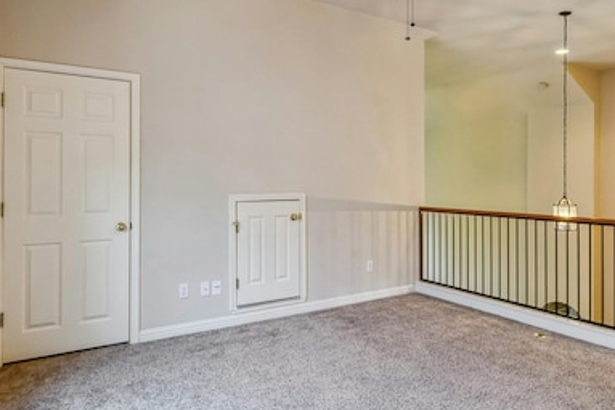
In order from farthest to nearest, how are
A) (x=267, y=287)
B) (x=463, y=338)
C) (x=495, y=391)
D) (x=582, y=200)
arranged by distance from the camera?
1. (x=582, y=200)
2. (x=267, y=287)
3. (x=463, y=338)
4. (x=495, y=391)

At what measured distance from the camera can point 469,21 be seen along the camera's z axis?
4717mm

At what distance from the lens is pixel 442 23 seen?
4.84m

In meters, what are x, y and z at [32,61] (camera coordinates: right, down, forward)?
(-1.90, -1.02, 3.65)

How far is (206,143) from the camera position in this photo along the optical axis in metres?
4.16

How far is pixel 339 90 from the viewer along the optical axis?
474 cm

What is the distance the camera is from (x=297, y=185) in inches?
180

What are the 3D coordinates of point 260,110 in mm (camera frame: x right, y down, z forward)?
(-391, -866, 4368)

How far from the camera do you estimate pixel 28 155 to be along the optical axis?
368cm

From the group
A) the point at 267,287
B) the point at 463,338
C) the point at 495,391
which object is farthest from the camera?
the point at 267,287

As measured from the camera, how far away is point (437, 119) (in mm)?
8586

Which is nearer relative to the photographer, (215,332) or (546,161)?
(215,332)

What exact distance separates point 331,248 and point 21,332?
2.50 meters

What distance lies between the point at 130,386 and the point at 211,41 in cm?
273

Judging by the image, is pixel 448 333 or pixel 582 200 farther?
pixel 582 200

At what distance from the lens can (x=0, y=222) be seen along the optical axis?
143 inches

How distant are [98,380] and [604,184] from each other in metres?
6.92

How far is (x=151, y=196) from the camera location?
4000 millimetres

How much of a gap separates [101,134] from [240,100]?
1.11 meters

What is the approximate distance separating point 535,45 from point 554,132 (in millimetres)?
2050

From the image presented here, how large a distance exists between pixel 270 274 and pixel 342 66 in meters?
2.17

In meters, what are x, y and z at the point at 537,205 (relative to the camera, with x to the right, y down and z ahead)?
(3.72, 0.00, 7.10)
